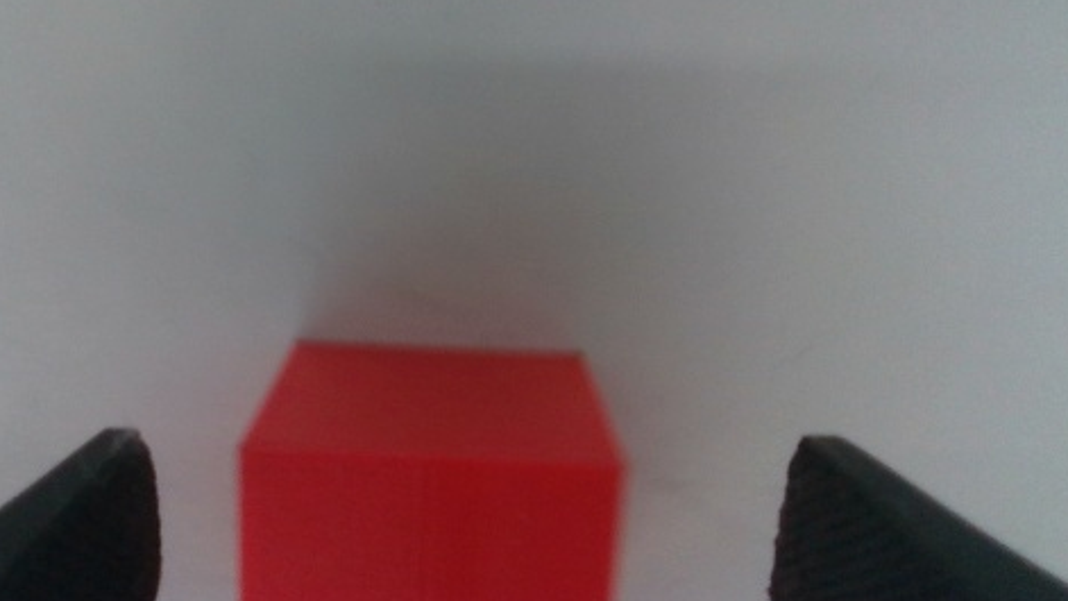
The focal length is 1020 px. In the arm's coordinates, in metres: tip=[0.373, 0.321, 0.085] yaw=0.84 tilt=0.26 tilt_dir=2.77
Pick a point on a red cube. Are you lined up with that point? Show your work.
Red cube: pixel (429, 486)
Spot straight below the gripper: (474, 443)
Error right in the image ≈ -0.007 m
Error up in the image ≈ -0.006 m
Image right, in the arm's axes = (cos(yaw), sin(yaw)) = (cos(0.84), sin(0.84)) = (0.667, 0.745)
Image up, in the arm's axes = (-sin(yaw), cos(yaw)) = (-0.745, 0.667)
Move = error right × image right + error up × image up = -0.007 × (0.667, 0.745) + (-0.006) × (-0.745, 0.667) = (0.000, -0.009) m
Target = tip + move = (0.373, 0.321) + (0.000, -0.009) = (0.373, 0.312) m
Distance to move = √(0.000² + (-0.009)²) = 0.009 m
Lined up (within 0.02 m)? 0.009 < 0.02, so yes
